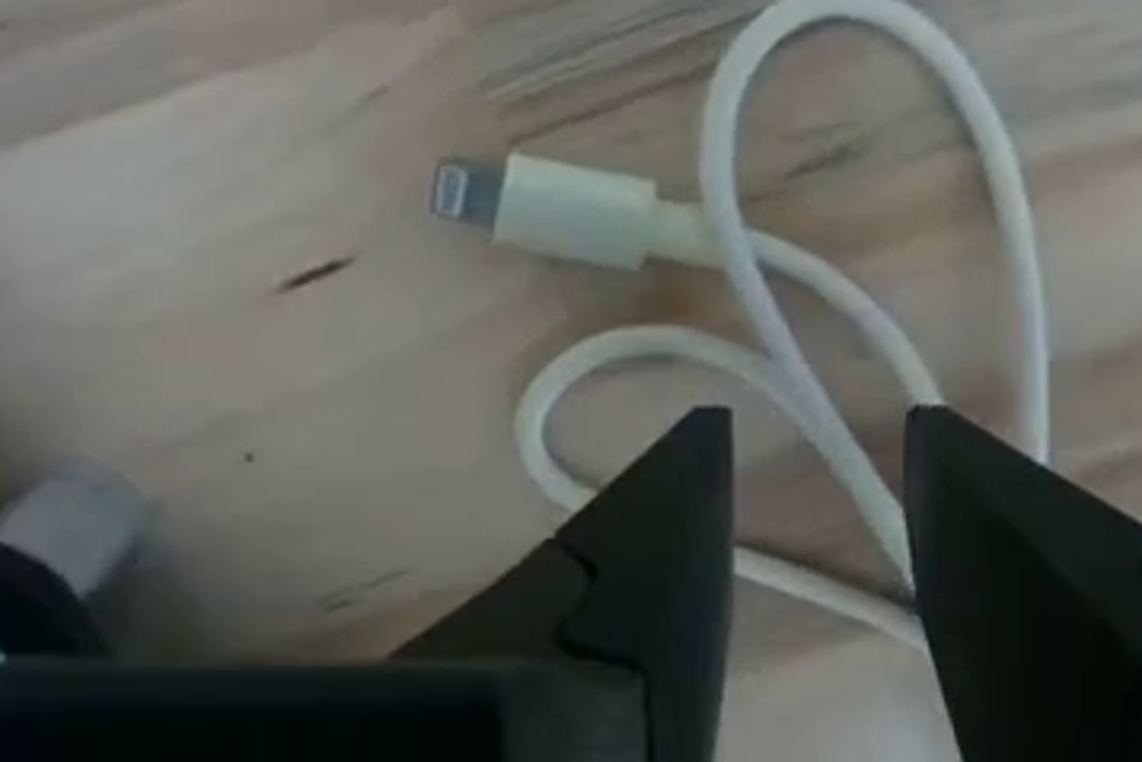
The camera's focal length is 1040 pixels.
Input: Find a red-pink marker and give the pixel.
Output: Not in this picture
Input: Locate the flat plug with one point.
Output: (540,202)
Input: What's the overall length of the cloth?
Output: No cloth in this image
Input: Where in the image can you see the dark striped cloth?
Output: Not visible
